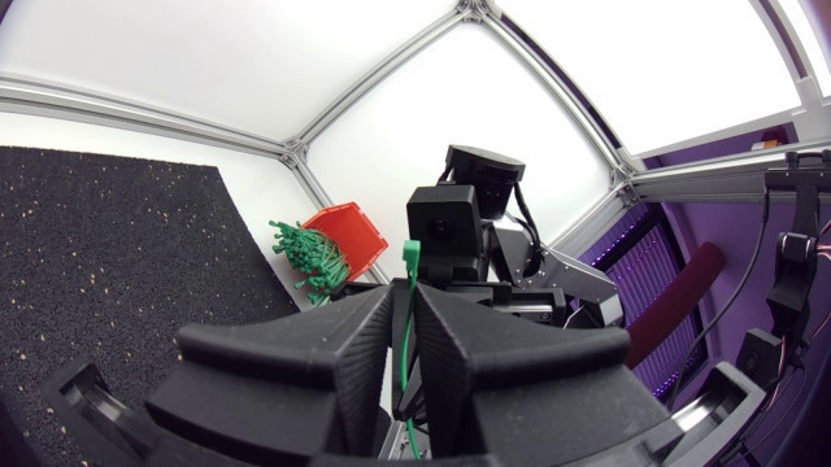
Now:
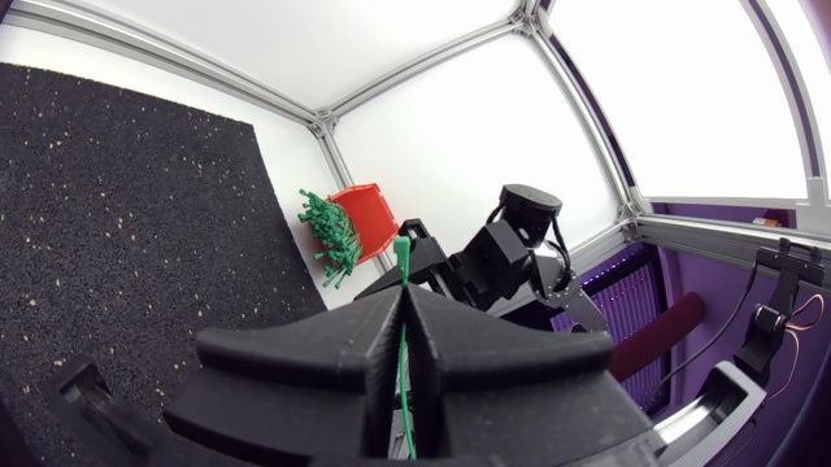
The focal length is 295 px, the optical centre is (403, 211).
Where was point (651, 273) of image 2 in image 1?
[661, 233]
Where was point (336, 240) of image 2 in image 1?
[314, 265]
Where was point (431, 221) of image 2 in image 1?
hidden
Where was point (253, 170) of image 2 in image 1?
[222, 211]
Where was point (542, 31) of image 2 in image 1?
[491, 13]
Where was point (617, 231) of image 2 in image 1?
[614, 197]
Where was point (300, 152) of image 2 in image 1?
[273, 185]
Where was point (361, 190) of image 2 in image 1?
[337, 210]
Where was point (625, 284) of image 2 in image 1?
[638, 251]
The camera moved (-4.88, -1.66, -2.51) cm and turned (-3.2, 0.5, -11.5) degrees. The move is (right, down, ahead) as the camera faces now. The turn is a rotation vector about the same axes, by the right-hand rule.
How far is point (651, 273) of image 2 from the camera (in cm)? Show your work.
Match in image 1: (661, 233)
Lens distortion: too large to triangulate
Depth ≈ 210.3 cm
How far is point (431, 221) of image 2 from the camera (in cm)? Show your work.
Match in image 1: hidden, so can't triangulate
Depth ≈ 84.9 cm
